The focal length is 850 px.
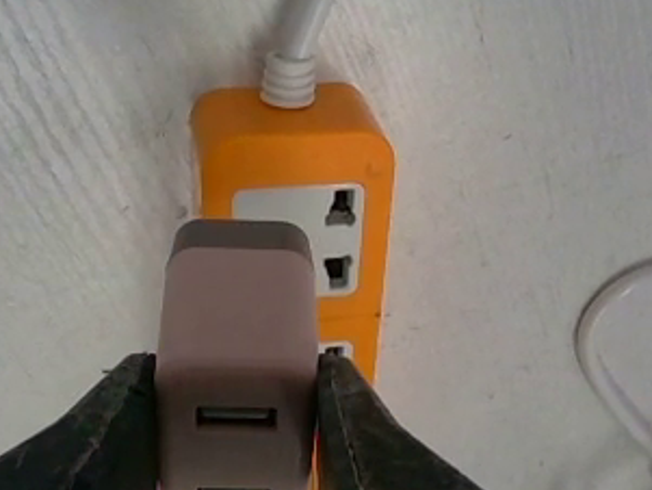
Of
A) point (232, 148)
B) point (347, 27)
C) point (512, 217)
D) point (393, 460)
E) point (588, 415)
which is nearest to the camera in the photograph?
point (393, 460)

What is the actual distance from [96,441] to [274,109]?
0.133 meters

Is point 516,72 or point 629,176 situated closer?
point 516,72

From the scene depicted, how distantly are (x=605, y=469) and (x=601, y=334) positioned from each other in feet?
0.231

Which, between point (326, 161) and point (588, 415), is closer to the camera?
point (326, 161)

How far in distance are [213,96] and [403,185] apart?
0.065 metres

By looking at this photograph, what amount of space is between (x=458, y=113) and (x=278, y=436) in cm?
13.9

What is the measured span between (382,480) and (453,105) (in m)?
0.172

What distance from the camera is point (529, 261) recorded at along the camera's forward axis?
0.278 metres

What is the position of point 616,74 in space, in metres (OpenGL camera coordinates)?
(0.083, 0.049, -0.251)

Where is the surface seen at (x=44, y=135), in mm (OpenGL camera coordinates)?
(-75, 29, -223)

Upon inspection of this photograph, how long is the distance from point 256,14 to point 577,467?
0.721 ft

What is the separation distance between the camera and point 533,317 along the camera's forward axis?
291 mm

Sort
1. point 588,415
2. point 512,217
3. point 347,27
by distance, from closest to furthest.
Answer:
1. point 347,27
2. point 512,217
3. point 588,415

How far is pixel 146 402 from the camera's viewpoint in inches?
4.74

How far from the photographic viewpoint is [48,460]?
0.299ft

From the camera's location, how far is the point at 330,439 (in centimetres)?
10.4

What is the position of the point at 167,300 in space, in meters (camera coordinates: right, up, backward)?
(-0.026, -0.009, -0.138)

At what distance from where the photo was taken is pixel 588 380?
0.312m

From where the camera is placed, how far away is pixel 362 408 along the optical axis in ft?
0.366

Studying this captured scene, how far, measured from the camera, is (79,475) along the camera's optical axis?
0.087 metres

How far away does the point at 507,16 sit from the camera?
23.4 cm

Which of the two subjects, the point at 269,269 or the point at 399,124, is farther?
the point at 399,124
